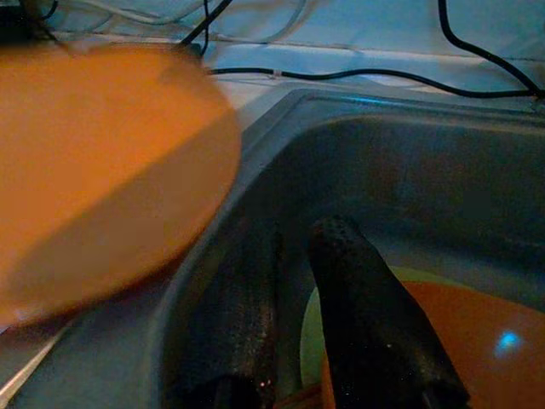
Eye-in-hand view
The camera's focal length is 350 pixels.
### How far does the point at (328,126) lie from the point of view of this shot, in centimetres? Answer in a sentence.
It's 31.1 centimeters away.

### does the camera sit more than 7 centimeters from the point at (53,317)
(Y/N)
Y

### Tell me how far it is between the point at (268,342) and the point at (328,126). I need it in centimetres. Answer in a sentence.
It's about 27.2 centimeters.

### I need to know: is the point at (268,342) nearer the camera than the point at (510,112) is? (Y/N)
Y

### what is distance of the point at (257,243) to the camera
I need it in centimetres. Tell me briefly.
Around 8.0 centimeters.

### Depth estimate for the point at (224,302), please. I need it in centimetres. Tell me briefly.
6.5 centimeters from the camera.

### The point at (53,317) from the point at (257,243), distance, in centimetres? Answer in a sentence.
It comes to 8.8 centimeters.

